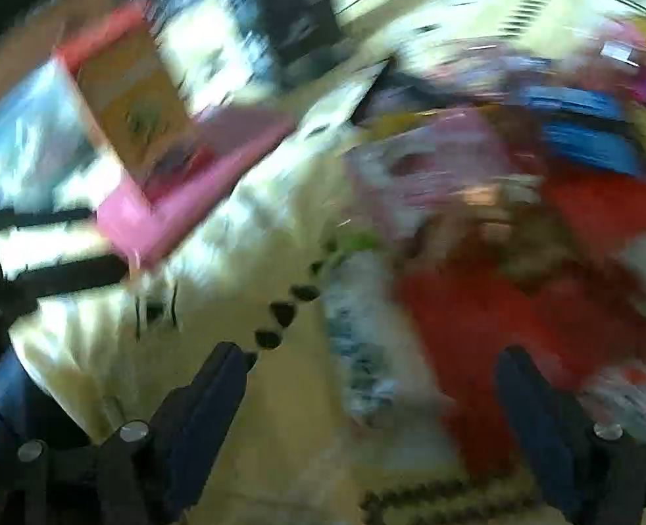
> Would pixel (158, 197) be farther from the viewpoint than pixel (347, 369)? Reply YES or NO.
YES
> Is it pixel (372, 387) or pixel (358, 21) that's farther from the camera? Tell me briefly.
Pixel (358, 21) is more distant.
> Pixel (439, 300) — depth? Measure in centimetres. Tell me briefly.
Maybe 18 cm.
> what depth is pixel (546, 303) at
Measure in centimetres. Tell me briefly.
I'd estimate 16 cm.
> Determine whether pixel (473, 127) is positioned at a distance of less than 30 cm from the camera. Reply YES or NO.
YES
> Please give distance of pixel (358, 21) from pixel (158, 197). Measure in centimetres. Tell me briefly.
I get 35 cm.
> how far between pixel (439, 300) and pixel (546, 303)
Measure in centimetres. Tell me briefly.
I get 5 cm.
